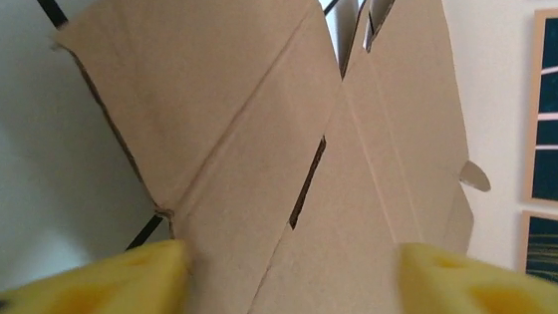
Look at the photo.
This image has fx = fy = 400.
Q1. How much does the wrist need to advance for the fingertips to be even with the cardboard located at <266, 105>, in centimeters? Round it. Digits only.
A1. 9

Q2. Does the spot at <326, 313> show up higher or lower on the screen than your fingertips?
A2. lower

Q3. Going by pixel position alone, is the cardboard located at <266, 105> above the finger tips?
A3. yes

